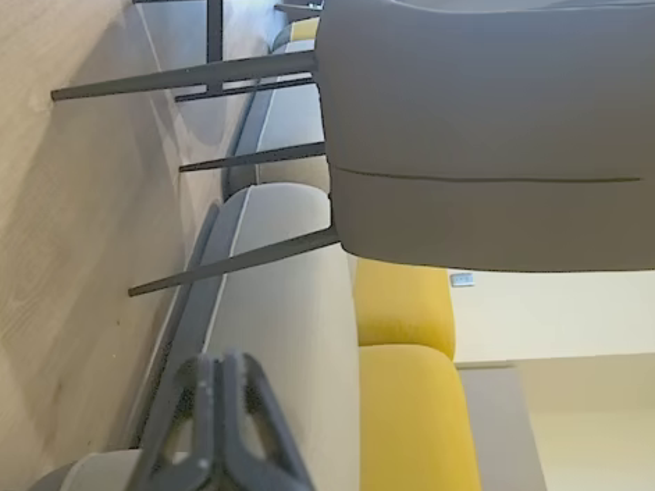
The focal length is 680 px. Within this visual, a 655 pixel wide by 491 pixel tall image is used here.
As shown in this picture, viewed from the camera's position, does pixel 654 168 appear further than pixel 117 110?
No

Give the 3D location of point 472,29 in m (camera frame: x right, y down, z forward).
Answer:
(0.187, -0.286, 0.947)

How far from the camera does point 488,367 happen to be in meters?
2.56

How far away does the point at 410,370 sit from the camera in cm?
227.1

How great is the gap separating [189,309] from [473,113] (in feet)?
2.45

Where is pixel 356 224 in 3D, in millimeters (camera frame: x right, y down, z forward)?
(45, -35, 1144)

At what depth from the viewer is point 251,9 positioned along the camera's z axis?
2.15 m

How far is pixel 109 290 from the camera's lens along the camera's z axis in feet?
3.73

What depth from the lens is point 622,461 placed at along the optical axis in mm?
2462

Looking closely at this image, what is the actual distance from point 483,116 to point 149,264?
2.320 feet

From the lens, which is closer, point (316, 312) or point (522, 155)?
point (522, 155)

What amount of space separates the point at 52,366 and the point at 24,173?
0.28m

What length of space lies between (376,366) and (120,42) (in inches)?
55.35

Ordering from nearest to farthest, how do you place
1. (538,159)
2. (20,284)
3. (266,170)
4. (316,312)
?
(20,284) < (538,159) < (316,312) < (266,170)

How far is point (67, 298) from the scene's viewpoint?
3.253ft

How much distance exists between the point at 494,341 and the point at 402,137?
5.833 ft

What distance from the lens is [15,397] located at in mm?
827

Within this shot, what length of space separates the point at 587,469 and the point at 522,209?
69.49 inches

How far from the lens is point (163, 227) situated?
4.728 ft

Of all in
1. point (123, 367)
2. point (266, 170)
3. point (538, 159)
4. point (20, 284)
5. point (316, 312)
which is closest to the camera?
point (20, 284)

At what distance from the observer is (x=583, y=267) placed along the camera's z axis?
109.0 centimetres

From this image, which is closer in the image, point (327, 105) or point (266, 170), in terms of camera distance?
point (327, 105)

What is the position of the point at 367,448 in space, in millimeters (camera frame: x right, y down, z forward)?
(116, 602, 2015)
